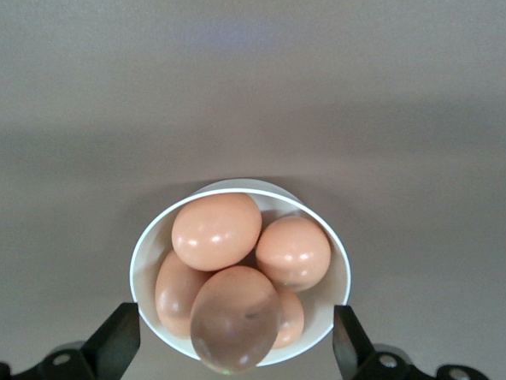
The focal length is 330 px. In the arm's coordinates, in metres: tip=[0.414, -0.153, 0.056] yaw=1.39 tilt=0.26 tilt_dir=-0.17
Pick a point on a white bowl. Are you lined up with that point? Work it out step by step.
White bowl: at (316, 305)
Spot straight below the gripper: (239, 311)
Gap right in the image: about 0.045 m
Gap up in the image: about -0.026 m
Image right, in the arm's axes = (cos(yaw), sin(yaw)) = (cos(1.39), sin(1.39)) = (0.180, 0.984)
Image up, in the arm's axes = (-sin(yaw), cos(yaw)) = (-0.984, 0.180)
Move = gap right * image right + gap up * image up = 0.045 * (0.180, 0.984) + (-0.026) * (-0.984, 0.180) = (0.034, 0.040) m
Target = tip + move = (0.414, -0.153) + (0.034, 0.040) = (0.448, -0.113) m
Distance to move = sqrt(0.034^2 + 0.040^2) = 0.052 m
Lined up (within 0.02 m)? 0.052 >= 0.02, so no
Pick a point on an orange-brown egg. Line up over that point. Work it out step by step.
Orange-brown egg: at (237, 311)
Spot straight below the gripper: (239, 311)
Gap right in the image: about 0.000 m
Gap up in the image: about 0.010 m
Image right, in the arm's axes = (cos(yaw), sin(yaw)) = (cos(1.39), sin(1.39)) = (0.180, 0.984)
Image up, in the arm's axes = (-sin(yaw), cos(yaw)) = (-0.984, 0.180)
Move = gap right * image right + gap up * image up = 0.000 * (0.180, 0.984) + 0.010 * (-0.984, 0.180) = (-0.010, 0.002) m
Target = tip + move = (0.414, -0.153) + (-0.010, 0.002) = (0.404, -0.151) m
Distance to move = sqrt((-0.010)^2 + 0.002^2) = 0.010 m
Lined up before the move (within 0.02 m)? 0.010 < 0.02, so yes
